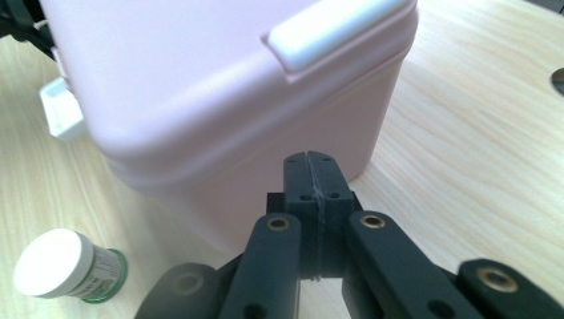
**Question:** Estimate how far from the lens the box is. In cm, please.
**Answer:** 10.1 centimetres

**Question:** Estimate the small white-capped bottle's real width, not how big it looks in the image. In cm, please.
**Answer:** 3.9 centimetres

